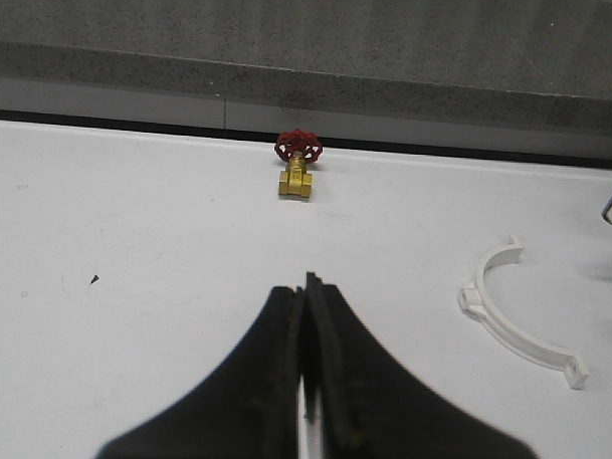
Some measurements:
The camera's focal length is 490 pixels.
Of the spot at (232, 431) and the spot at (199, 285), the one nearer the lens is the spot at (232, 431).
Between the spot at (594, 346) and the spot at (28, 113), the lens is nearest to the spot at (594, 346).
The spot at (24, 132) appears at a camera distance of 55.5 cm.
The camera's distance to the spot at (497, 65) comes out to 58.7 cm.
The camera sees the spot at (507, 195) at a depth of 55.9 cm.
